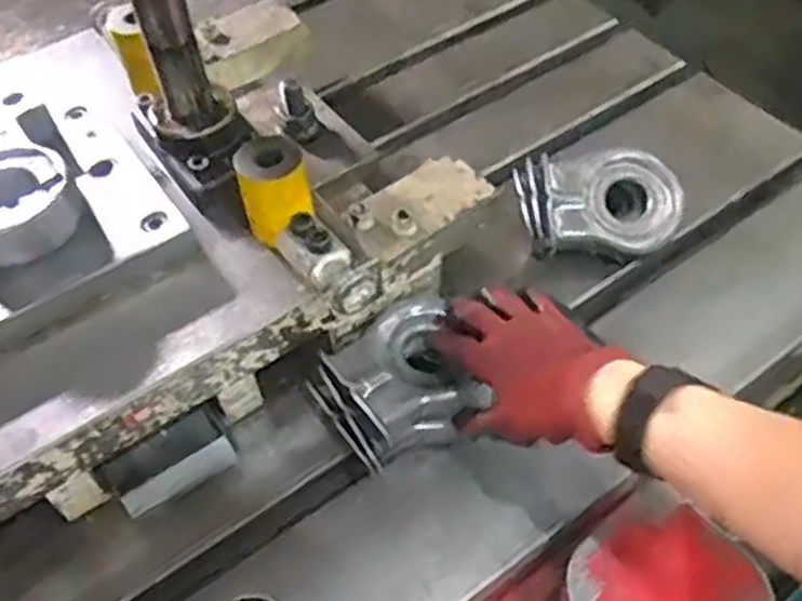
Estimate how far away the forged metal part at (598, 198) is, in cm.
70.0
